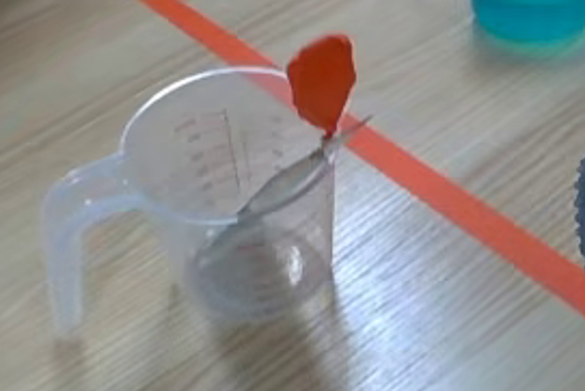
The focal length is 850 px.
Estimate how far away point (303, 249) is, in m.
0.353
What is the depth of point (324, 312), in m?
0.385
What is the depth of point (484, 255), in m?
0.392
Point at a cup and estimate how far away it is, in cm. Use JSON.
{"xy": [214, 135], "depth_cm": 40.2}
